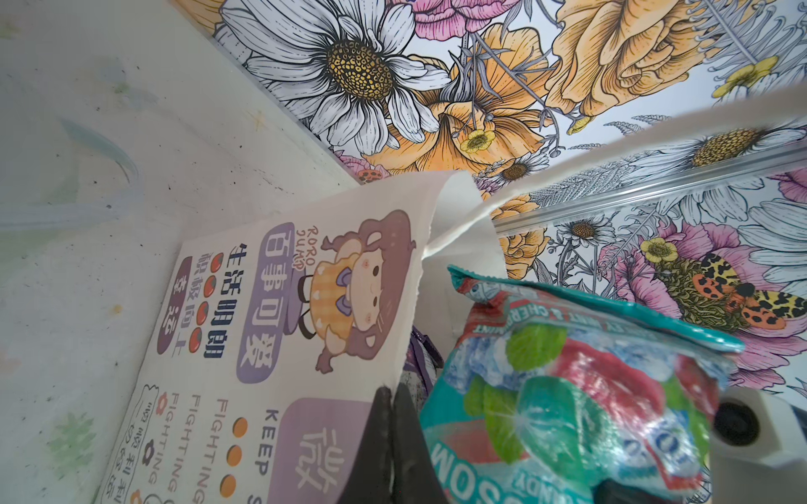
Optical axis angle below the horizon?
roughly 24°
